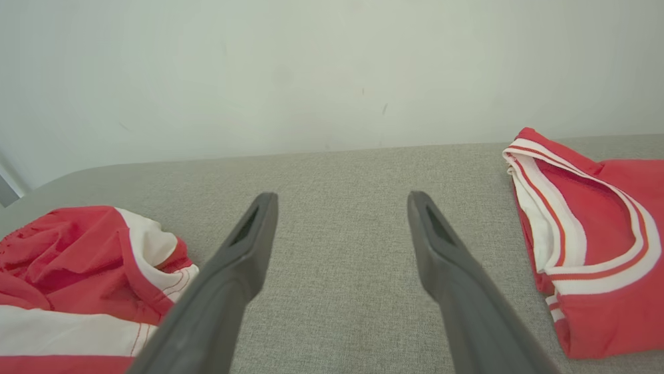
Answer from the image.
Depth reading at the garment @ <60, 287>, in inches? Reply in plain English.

In this image, the depth of the garment @ <60, 287> is roughly 10.3 in.

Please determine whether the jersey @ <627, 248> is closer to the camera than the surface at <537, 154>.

yes

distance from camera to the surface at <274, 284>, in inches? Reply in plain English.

The distance between the lens and the surface at <274, 284> is 10.0 in.

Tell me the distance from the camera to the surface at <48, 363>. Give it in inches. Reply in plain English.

Along the camera's viewing axis, the surface at <48, 363> is 7.7 in out.

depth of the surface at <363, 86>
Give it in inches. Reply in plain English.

The depth of the surface at <363, 86> is 20.7 in.

